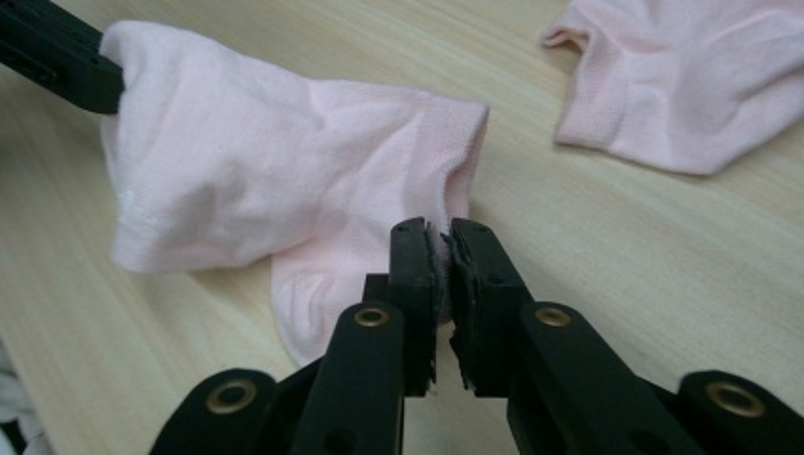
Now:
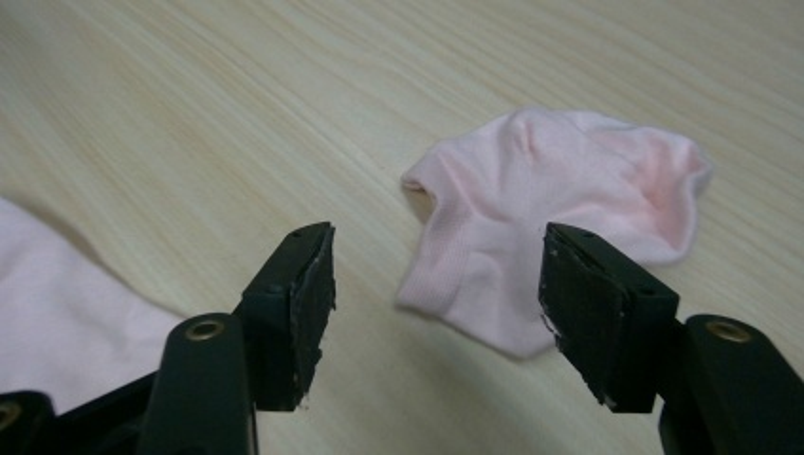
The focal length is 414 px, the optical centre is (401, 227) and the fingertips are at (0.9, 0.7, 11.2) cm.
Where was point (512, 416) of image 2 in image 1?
[701, 231]
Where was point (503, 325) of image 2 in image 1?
[676, 147]
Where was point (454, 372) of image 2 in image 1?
[628, 200]
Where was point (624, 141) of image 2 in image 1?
out of view
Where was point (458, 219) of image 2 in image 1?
[611, 57]
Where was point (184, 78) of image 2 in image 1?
out of view
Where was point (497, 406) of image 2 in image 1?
[683, 224]
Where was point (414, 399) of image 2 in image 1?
[590, 226]
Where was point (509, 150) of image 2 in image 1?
out of view
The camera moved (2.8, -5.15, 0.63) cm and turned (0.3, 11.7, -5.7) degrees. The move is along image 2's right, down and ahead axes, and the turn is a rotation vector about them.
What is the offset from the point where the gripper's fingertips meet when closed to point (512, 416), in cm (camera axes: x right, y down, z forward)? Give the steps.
In image 1: (701, 231)
Lens distortion: small
With the camera's turn undone = (701, 231) rotated by (-0.3, -11.7, 5.7) degrees = (586, 255)
Shift in y = 255 - 416 = -161 px
Pixels from centre = 255 - 227 = 28 px
Depth = (focal length × move down - pixels from centre × move ahead) / shift = (414 × (-5.15) - 28 × 0.63) / (-161) = (-2132.1 - 17.64) / (-161) = -2149.74 / (-161) = 13.4 cm
Right of the camera = (x - centre x) × depth / focal length = (512 - 401) × 13.4 / 414 = 3.6 cm
Down from the camera = (y - centre y) × depth / focal length = (416 - 227) × 13.4 / 414 = 6.1 cm
From the fingertips = (right, down, depth) - fingertips = (3.6, 6.1, 13.4) - (0.9, 0.7, 11.2) = (2.7, 5.4, 2.2) cm
Between the fingers? no
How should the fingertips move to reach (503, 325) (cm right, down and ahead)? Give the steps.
In image 1: (676, 147)
Lens distortion: small
With the camera's turn undone = (676, 147) rotated by (-0.3, -11.7, 5.7) degrees = (573, 178)
Shift in y = 178 - 325 = -147 px
Pixels from centre = 178 - 227 = -49 px
Depth = (focal length × move down - pixels from centre × move ahead) / shift = (414 × (-5.15) - (-49) × 0.63) / (-147) = (-2132.1 - (-30.87)) / (-147) = -2101.23 / (-147) = 14.3 cm
Right of the camera = (x - centre x) × depth / focal length = (503 - 401) × 14.3 / 414 = 3.5 cm
Down from the camera = (y - centre y) × depth / focal length = (325 - 227) × 14.3 / 414 = 3.4 cm
From the fingertips = (right, down, depth) - fingertips = (3.5, 3.4, 14.3) - (0.9, 0.7, 11.2) = (2.6, 2.7, 3.1) cm
Between the fingers? no
